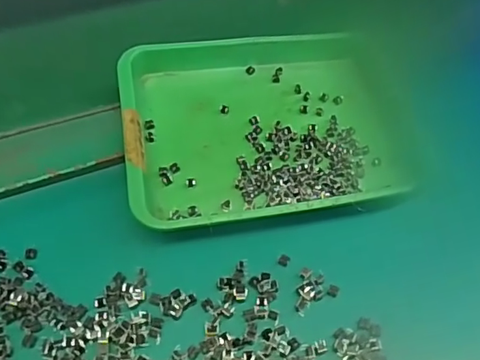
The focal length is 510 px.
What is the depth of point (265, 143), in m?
0.373
